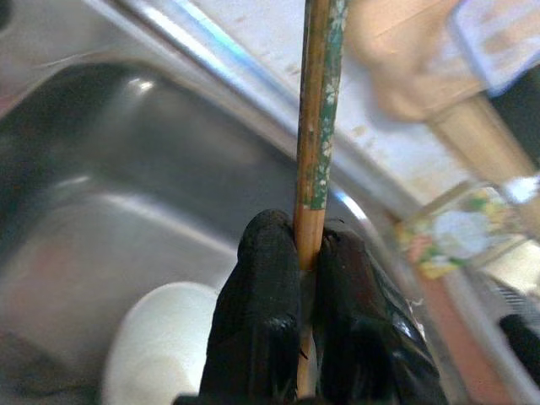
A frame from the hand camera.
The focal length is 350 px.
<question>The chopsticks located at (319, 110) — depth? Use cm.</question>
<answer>7.0</answer>
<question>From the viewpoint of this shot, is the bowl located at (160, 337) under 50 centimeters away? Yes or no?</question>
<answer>Yes.</answer>
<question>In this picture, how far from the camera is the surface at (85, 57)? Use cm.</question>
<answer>21.2</answer>
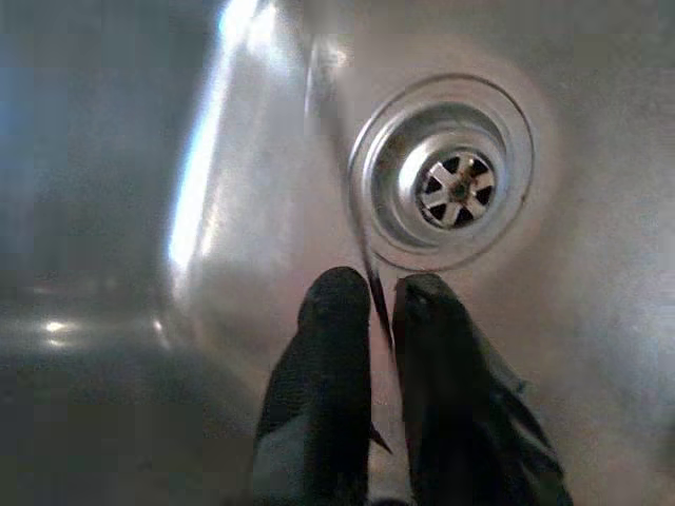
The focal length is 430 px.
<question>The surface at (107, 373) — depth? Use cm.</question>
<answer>24.3</answer>
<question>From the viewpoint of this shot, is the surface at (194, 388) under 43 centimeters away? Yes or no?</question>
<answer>Yes.</answer>
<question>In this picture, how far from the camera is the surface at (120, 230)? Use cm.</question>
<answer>27.2</answer>
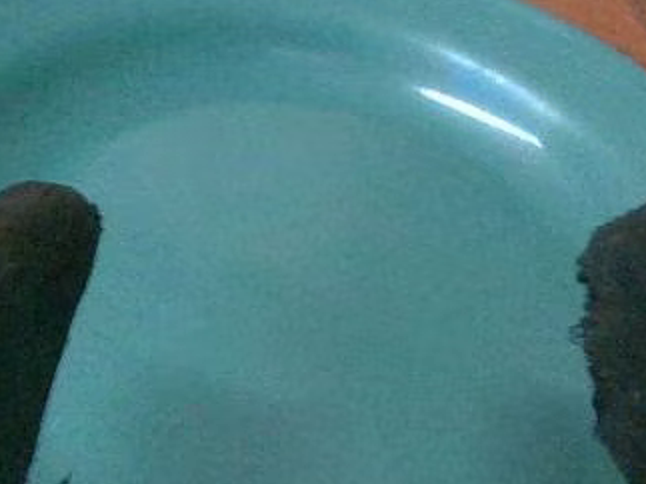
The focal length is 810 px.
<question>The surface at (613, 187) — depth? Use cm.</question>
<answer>20.9</answer>
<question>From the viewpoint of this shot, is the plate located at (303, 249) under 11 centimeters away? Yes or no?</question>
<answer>No.</answer>
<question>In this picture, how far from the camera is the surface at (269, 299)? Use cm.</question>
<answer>17.3</answer>
